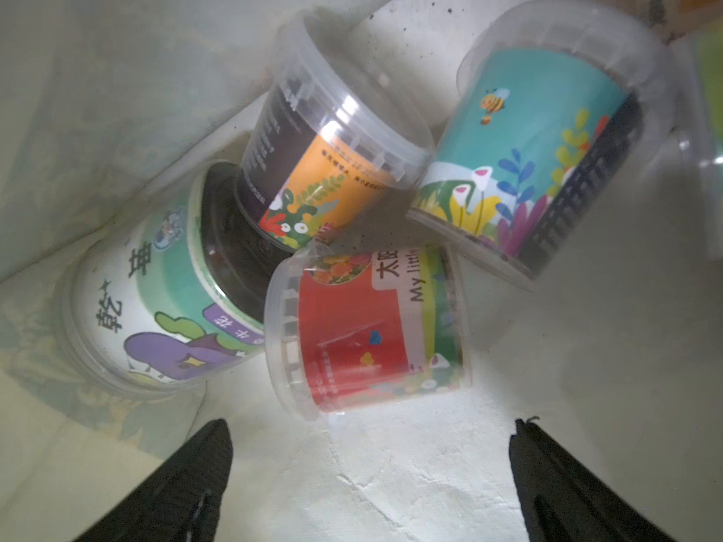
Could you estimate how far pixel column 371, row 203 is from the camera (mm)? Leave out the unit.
123
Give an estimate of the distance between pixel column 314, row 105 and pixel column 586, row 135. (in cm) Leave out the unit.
8.4
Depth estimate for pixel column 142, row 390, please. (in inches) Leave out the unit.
5.7
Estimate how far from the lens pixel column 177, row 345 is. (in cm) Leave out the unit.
12.3
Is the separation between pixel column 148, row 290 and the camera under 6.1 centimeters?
no
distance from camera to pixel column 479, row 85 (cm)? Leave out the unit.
10.4
